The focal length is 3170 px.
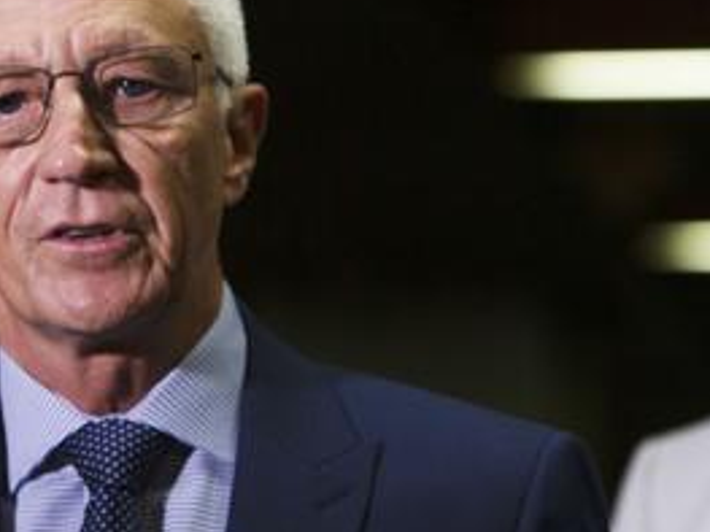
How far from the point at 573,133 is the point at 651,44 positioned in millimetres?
1268

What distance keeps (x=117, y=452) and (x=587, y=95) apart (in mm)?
8646

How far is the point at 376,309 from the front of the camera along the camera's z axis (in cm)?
1033

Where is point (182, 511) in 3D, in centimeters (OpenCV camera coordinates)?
(-11, 16, 207)

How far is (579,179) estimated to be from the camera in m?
11.9

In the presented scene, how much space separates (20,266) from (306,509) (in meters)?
0.24

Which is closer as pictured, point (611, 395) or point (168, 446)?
point (168, 446)

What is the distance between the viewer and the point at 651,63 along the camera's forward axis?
1017 centimetres

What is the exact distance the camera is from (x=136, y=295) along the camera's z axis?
2.04 metres

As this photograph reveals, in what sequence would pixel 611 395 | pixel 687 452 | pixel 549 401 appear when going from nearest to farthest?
pixel 687 452, pixel 549 401, pixel 611 395

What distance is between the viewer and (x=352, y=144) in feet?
30.8

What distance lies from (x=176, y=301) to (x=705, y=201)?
35.7 ft

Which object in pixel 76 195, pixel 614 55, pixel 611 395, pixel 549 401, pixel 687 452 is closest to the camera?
pixel 76 195

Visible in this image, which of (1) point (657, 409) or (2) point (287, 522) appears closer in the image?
(2) point (287, 522)

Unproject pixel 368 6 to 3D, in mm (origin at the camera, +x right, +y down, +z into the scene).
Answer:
(37, -707, 8642)

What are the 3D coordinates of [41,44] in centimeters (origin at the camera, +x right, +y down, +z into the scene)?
(-20, -14, 203)

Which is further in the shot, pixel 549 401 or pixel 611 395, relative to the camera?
pixel 611 395

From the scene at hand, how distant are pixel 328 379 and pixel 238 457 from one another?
0.13 metres

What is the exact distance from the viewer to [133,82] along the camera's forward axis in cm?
206

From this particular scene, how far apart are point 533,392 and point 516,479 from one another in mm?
10925

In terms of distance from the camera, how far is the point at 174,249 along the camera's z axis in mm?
2053

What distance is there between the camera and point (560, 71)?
1023cm

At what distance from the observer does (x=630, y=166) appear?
11.9 m
